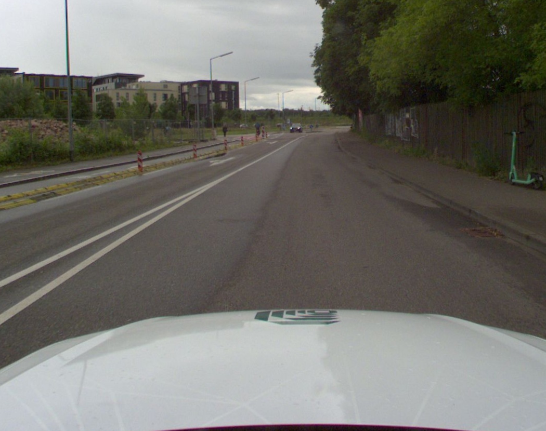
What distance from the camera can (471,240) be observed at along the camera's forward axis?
6.88 meters

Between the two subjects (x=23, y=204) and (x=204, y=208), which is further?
(x=23, y=204)

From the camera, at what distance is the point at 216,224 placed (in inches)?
318

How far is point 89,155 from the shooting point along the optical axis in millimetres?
25830

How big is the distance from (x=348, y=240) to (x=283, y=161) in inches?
575

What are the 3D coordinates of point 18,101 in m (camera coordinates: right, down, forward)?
(-32.69, -14.60, 64.53)

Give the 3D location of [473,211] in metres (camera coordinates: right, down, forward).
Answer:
(3.32, -0.09, 8.34)

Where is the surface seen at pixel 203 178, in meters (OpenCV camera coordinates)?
(-2.08, -1.14, 15.22)

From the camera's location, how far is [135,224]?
26.9 ft

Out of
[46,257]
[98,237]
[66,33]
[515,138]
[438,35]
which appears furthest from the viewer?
[66,33]

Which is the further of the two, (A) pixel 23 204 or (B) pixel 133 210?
(A) pixel 23 204

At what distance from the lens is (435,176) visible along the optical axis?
1316cm

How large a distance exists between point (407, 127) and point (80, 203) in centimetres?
1584

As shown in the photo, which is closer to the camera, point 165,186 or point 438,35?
point 438,35

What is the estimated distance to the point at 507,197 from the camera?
30.4 ft

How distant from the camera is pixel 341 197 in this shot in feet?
35.9

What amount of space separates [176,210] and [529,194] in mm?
6685

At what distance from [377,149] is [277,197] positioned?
15.5 meters

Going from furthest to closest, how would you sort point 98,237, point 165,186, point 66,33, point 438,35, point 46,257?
point 66,33, point 165,186, point 438,35, point 98,237, point 46,257

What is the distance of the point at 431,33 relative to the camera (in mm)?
10123

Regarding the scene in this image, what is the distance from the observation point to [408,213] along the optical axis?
8.88 metres

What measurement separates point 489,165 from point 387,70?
3.42 metres

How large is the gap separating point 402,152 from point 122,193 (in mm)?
13091
